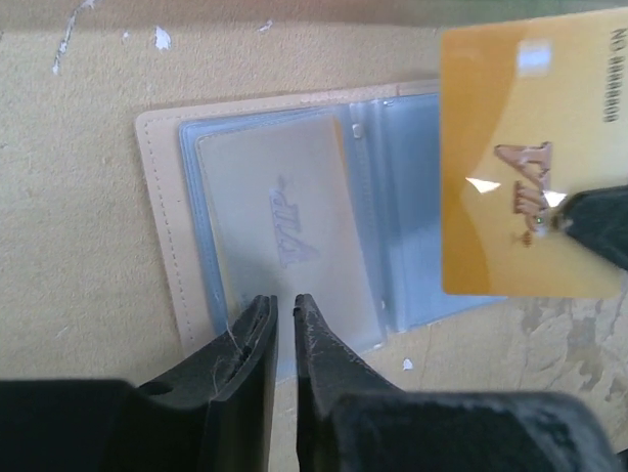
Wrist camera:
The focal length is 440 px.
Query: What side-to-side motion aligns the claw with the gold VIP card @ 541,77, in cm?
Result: right by 7.5 centimeters
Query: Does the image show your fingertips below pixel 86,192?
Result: yes
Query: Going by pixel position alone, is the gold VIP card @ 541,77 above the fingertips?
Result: yes
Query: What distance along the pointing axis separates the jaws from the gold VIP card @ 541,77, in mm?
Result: 35 millimeters
